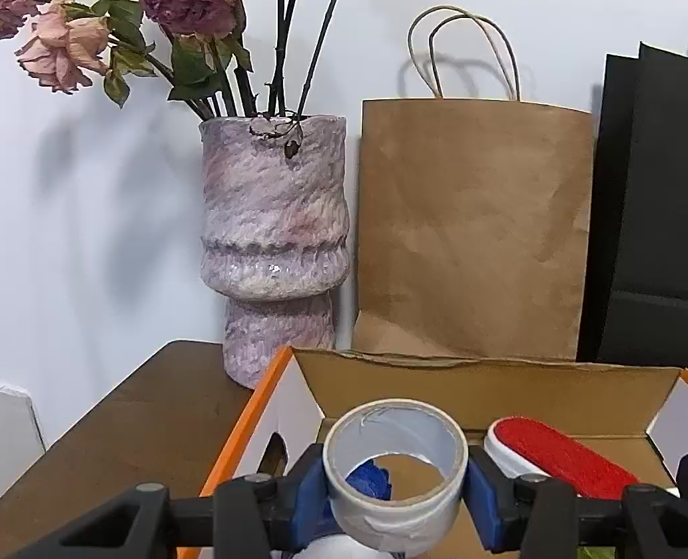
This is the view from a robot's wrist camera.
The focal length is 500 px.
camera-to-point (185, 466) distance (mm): 335
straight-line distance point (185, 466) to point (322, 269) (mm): 189
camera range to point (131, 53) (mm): 341
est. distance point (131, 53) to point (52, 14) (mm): 80
